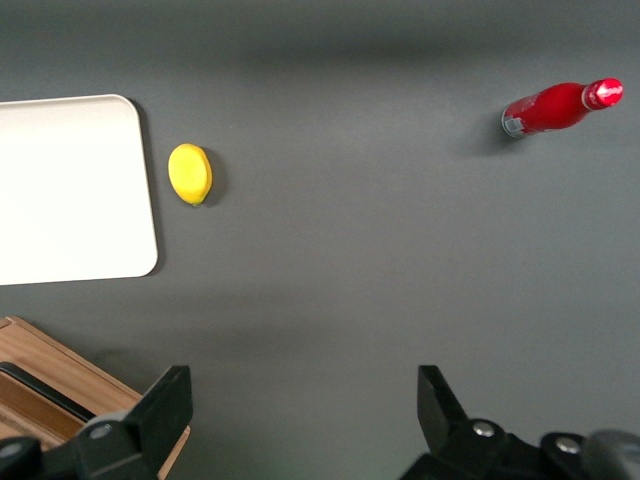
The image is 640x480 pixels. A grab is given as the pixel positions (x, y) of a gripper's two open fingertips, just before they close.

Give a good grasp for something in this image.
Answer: [[167, 171], [222, 169]]

